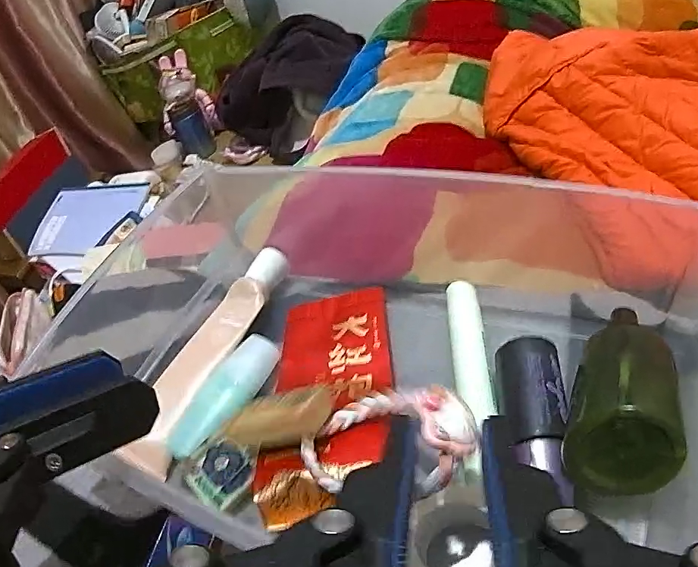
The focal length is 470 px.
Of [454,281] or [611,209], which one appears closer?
[611,209]

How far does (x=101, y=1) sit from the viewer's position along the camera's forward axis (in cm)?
156.1

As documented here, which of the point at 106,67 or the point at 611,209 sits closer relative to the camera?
the point at 611,209

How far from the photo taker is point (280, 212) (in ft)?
0.814

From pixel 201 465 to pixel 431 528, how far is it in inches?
4.28

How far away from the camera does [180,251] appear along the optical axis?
24.5cm

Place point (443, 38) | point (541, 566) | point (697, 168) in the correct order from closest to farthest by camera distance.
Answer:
point (541, 566) < point (697, 168) < point (443, 38)

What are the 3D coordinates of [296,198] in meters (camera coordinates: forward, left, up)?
(0.236, 0.027, 0.043)

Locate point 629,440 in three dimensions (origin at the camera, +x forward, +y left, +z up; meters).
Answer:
(0.115, -0.082, -0.046)

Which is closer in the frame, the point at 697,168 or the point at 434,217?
the point at 434,217

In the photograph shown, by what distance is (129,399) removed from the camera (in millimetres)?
121

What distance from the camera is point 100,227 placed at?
0.785 metres

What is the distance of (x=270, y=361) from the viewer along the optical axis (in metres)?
0.221

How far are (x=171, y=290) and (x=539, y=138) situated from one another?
0.358 m

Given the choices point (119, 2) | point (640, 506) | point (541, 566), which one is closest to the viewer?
point (541, 566)

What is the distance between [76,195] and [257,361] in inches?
33.40

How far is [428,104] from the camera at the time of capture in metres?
0.573

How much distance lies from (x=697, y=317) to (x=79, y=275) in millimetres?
829

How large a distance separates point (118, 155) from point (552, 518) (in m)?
1.954

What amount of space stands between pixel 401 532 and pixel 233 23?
1.851 meters

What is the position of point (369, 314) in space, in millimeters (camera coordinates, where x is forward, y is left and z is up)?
(232, -10, -15)

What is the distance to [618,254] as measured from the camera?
17.3 cm

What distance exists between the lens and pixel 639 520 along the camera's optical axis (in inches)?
4.99
